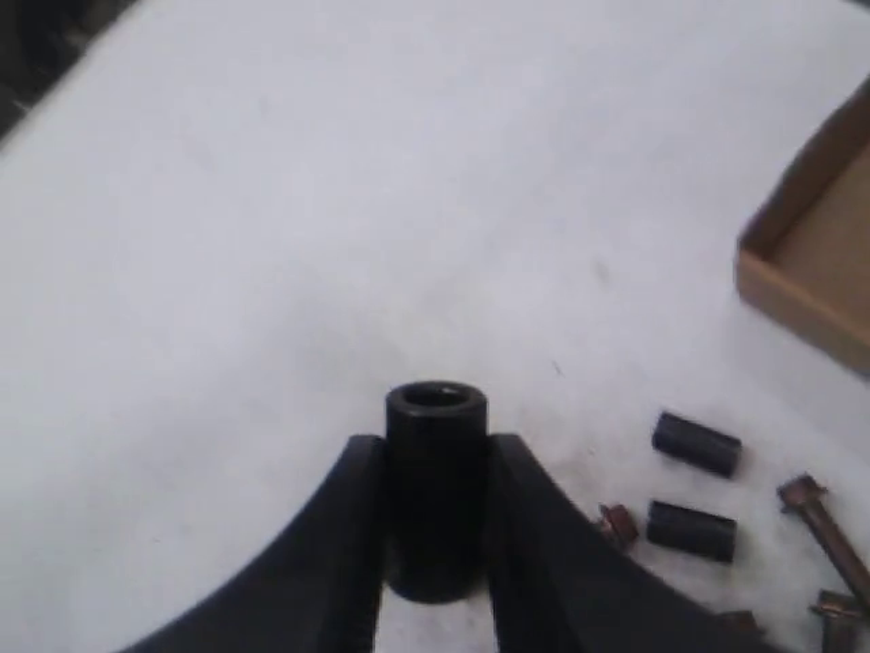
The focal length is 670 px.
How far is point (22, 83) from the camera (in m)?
1.731
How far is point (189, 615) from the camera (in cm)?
6.6
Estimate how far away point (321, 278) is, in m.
0.438
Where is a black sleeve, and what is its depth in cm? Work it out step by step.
Position in the image: (435, 491)
Opposite edges: (437, 381), (437, 603)
Apparent span = 603 − 381 = 222 px
Actual span ≈ 3.7 cm
Depth = focal length × actual span ÷ apparent span = 670 × 3.7 ÷ 222 = 11.2 cm
